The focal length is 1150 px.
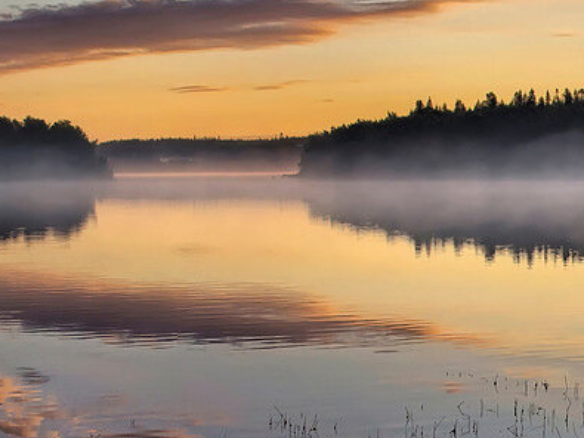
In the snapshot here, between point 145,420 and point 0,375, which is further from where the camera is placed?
point 0,375

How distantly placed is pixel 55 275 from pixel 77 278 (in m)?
1.90

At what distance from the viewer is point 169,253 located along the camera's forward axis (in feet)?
219

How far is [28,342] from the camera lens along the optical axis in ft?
103

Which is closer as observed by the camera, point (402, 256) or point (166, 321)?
point (166, 321)

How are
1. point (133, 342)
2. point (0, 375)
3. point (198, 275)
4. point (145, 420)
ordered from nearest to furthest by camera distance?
point (145, 420), point (0, 375), point (133, 342), point (198, 275)

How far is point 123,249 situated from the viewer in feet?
230

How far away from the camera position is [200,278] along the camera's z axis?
1995 inches

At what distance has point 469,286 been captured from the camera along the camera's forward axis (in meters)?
44.3

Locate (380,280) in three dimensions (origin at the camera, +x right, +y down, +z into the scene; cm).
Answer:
(372, 256, 4830)

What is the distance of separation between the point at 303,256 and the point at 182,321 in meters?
27.9

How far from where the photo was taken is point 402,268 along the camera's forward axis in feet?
176

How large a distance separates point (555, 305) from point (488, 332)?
6.65 meters

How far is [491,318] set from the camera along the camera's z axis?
112 ft

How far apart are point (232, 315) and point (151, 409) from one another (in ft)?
48.6

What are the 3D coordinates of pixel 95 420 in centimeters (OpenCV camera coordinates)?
(-335, 354, 2093)

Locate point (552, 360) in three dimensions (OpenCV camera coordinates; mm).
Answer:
(5948, 3238, 25864)

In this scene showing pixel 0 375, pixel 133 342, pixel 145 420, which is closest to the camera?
pixel 145 420

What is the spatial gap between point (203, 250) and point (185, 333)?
121ft

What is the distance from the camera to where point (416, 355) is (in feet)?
89.0

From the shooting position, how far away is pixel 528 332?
31.0m

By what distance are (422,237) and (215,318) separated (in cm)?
4178
